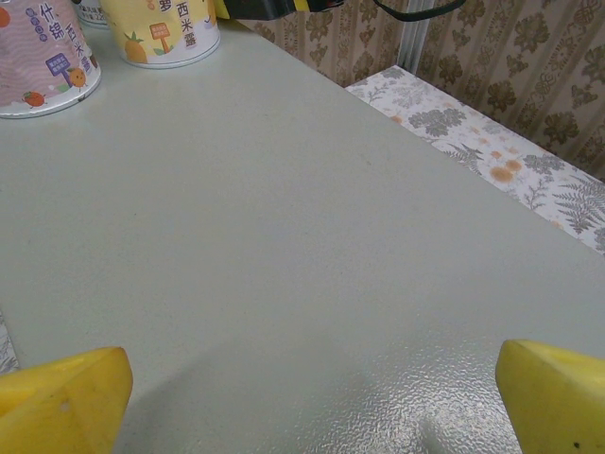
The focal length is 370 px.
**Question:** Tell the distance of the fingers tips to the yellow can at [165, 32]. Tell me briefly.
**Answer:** That's about 22.9 cm.

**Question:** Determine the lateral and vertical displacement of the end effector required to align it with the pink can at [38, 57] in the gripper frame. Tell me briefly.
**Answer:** Shift 14.8 cm left and 6.9 cm up.

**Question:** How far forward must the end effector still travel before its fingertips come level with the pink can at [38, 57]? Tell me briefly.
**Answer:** Around 14.9 cm forward.

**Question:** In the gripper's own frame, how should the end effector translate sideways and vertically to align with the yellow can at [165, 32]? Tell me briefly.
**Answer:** Move 9.2 cm left and 8.2 cm up.

